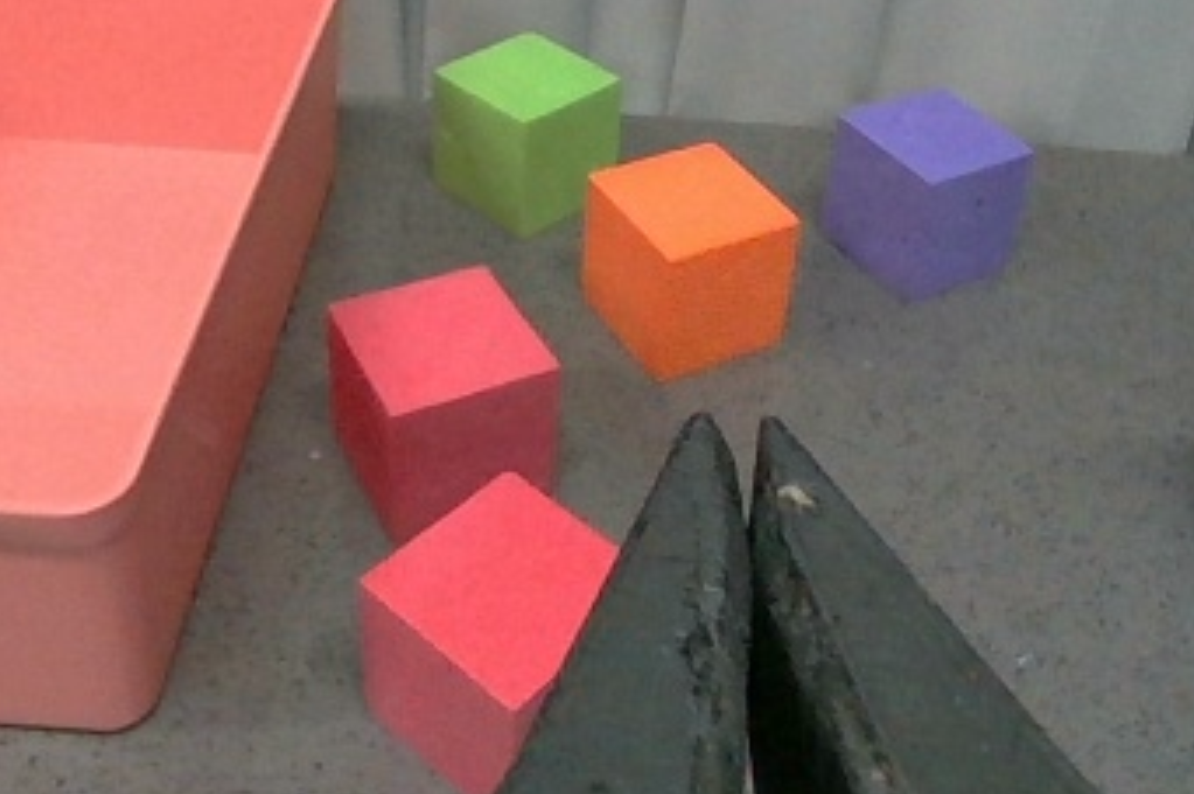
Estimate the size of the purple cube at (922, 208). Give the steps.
Physical size ~ 9.3 cm
Edge pixels: (907, 298), (944, 92)
Apparent size = sqrt((944 - 907)**2 + (298 - 92)**2) = 209 px
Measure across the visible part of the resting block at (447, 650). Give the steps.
Physical size ~ 7.9 cm
Edge pixels: (398, 737), (539, 492)
Apparent size = sqrt((539 - 398)**2 + (737 - 492)**2) = 283 px
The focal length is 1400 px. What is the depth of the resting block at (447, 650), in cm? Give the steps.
Distance from the camera = focal length * physical size / apparent size = 1400 * 7.9 / 283 = 39.1 cm
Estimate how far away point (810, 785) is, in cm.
7.8
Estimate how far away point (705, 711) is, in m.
0.07
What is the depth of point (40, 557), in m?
0.34
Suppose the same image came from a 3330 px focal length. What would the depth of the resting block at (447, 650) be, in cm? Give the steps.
Distance from the camera = focal length * physical size / apparent size = 3330 * 7.9 / 283 = 93.0 cm
